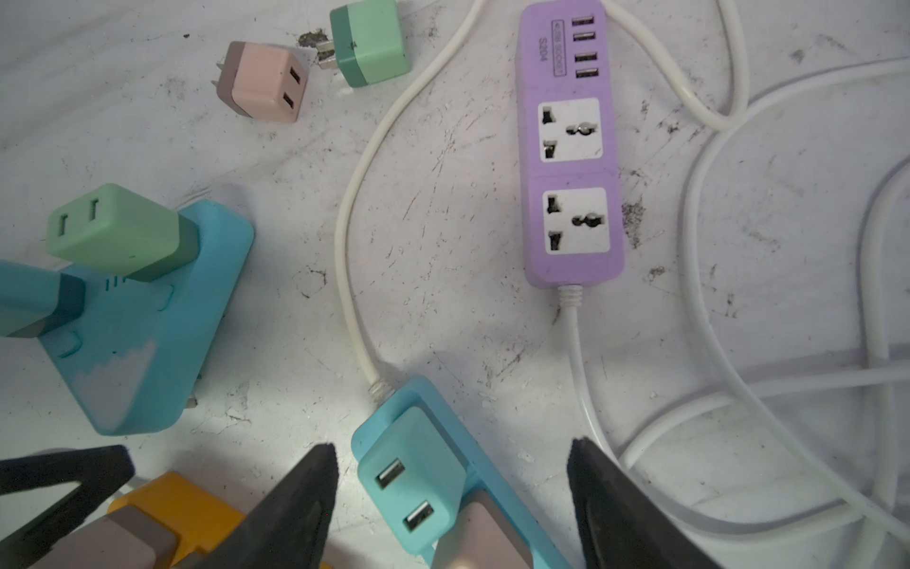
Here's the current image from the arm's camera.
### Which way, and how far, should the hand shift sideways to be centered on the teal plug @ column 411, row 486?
left: 0.014 meters

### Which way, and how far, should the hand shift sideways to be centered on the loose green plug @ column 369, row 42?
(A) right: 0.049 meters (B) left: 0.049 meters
B

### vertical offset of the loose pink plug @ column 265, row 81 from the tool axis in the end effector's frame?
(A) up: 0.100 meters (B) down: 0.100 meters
A

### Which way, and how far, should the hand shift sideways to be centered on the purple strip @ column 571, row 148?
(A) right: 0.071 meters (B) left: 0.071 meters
A

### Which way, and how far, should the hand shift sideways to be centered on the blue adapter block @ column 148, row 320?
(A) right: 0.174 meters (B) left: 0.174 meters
B

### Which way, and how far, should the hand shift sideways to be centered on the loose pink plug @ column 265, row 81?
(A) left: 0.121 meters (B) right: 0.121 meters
A

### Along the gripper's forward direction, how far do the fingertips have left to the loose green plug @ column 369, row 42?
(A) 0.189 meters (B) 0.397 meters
A

